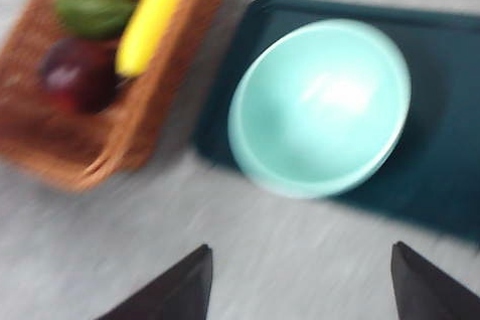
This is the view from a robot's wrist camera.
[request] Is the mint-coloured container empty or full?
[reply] It looks empty
[request] How much further along its pointing direction must the tool tip go to reach the level of the plum at pixel (75, 70), in cm? Roughly is fine.
[reply] Approx. 29 cm
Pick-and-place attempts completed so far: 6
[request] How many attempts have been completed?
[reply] 6 attempts
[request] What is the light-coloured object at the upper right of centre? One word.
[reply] Bowl
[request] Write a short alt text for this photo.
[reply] A blurry view from above a gray surface shows a mint bowl on a dark tray beside a basket of produce.
[request] Which way must you shift to be aligned with the plum at pixel (75, 70): left or right?
[reply] Left
